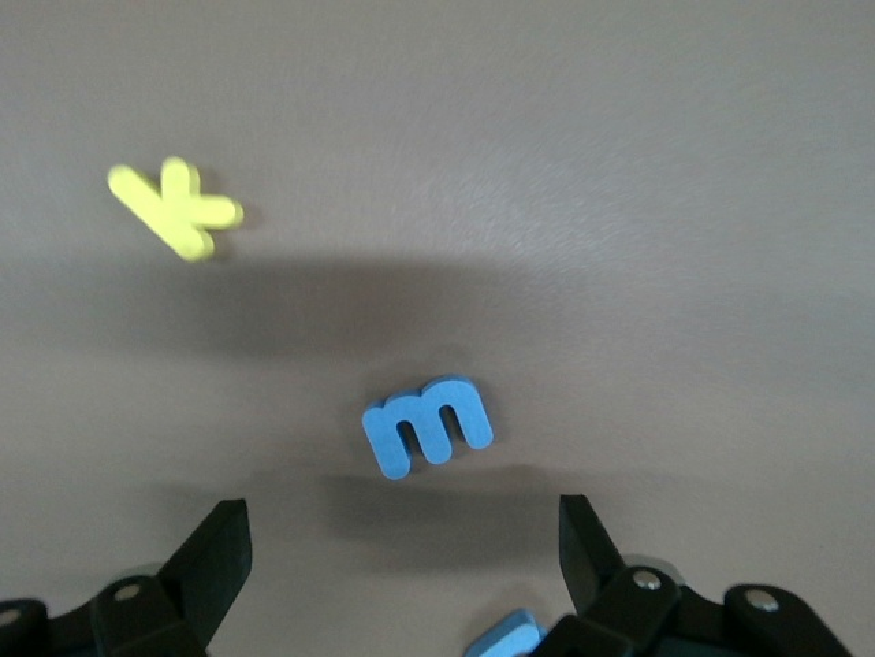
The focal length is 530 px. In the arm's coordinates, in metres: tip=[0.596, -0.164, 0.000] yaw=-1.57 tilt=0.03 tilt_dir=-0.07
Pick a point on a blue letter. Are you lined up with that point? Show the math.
Blue letter: at (412, 407)
Where the gripper would land: (406, 517)
Gap right in the picture ≈ 0.003 m
Gap up in the picture ≈ 0.037 m
Picture right, in the arm's axes = (cos(yaw), sin(yaw)) = (cos(-1.57), sin(-1.57)) = (0.001, -1.000)
Picture up, in the arm's axes = (-sin(yaw), cos(yaw)) = (1.000, 0.001)
Move = gap right · picture right + gap up · picture up = 0.003 · (0.001, -1.000) + 0.037 · (1.000, 0.001) = (0.037, -0.003) m
New position = tip + move = (0.596, -0.164) + (0.037, -0.003) = (0.633, -0.167) m
Distance to move = √(0.037² + (-0.003)²) = 0.037 m
Lined up (within 0.02 m)? 0.037 ≥ 0.02, so no
